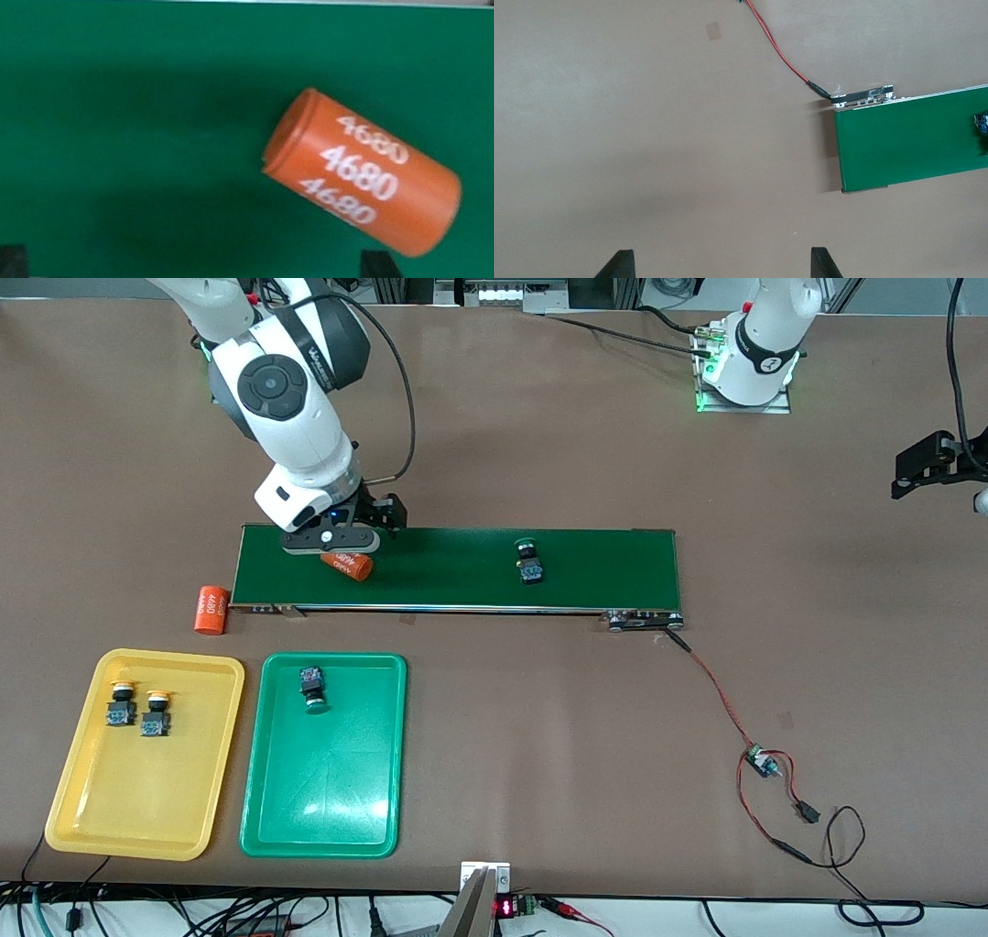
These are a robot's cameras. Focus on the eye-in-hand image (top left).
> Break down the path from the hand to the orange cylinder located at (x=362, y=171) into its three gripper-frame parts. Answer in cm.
right by 6.3 cm, up by 0.5 cm, forward by 6.7 cm
